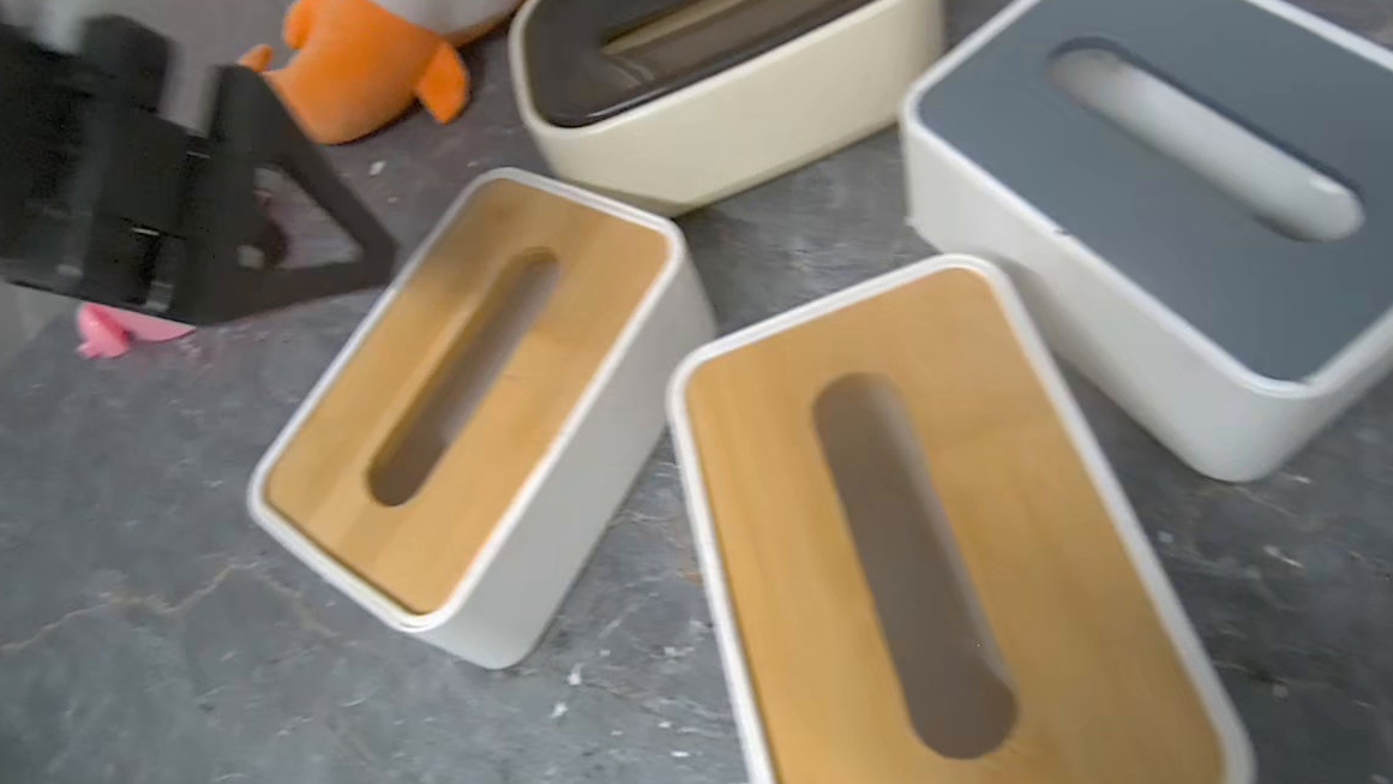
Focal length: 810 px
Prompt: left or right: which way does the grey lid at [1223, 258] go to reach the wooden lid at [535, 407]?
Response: left

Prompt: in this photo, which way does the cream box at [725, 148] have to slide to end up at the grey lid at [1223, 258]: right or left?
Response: right

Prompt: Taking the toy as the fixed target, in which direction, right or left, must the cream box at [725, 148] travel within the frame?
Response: left

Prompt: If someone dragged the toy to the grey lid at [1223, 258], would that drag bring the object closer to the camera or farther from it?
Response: closer

